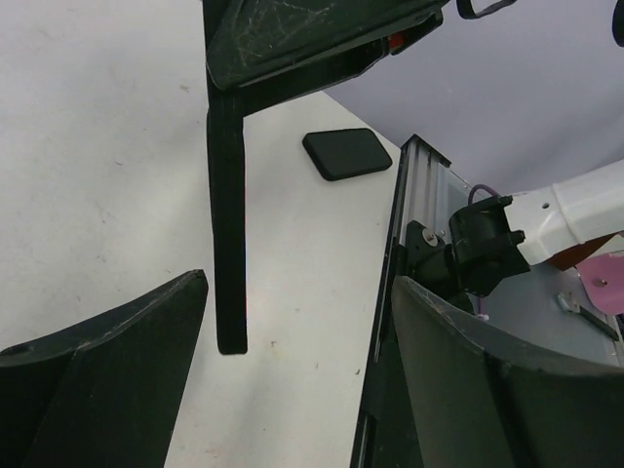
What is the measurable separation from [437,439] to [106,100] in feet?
1.375

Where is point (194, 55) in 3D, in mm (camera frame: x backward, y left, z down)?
(-486, 147, -234)

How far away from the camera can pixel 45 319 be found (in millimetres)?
270

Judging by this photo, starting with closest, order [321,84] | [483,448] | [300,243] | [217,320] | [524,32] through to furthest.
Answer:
[483,448], [217,320], [321,84], [300,243], [524,32]

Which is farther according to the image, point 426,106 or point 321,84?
point 426,106

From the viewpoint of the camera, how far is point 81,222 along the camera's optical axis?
0.315m

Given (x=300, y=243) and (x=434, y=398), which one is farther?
(x=300, y=243)

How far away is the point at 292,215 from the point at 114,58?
0.258 metres

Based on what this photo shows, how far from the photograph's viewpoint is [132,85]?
41.0cm

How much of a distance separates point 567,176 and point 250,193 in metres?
0.598

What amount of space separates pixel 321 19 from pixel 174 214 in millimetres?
279

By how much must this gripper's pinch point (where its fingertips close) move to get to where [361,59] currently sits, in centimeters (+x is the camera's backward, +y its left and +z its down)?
(-5.0, -3.2, -11.0)

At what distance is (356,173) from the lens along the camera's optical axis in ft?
1.747

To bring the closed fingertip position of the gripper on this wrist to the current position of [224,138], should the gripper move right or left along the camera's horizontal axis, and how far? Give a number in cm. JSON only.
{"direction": "left", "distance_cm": 2.5}

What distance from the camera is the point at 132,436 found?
9.2cm

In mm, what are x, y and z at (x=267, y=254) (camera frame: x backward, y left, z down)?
(-400, 44, 17)

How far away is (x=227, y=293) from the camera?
14.5 cm

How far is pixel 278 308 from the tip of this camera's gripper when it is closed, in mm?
235

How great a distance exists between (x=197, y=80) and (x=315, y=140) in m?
0.165

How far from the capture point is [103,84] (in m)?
0.391

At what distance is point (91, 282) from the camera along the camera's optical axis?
298 millimetres

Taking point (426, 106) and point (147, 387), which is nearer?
point (147, 387)

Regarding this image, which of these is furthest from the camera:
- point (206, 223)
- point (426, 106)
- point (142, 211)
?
point (426, 106)

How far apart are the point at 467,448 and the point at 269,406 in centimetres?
27.8

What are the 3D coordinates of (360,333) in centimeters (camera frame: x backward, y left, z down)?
(-41.6, -5.5, 10.4)

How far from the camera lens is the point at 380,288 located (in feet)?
1.529

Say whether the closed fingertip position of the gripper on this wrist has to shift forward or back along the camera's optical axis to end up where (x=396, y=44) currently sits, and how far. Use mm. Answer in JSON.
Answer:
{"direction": "forward", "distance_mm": 29}
